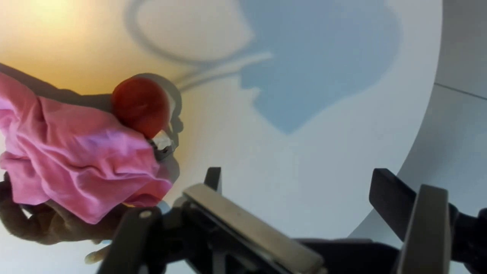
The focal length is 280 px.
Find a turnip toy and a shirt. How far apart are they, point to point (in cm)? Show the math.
Turnip toy: pixel (140, 106), depth ≈ 34.2 cm
Shirt: pixel (76, 152), depth ≈ 34.6 cm
Difference across the image ≈ 9.8 cm
Depth difference = 34.6 - 34.2 = 0.4 cm
Straight-line distance = √(difference across the image² + depth difference²) = √(9.8² + 0.4²) = 9.8 cm
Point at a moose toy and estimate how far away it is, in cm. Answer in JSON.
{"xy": [57, 224], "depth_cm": 39.1}
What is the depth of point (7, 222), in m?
0.37
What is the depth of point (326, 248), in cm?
9.0
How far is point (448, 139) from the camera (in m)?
0.62
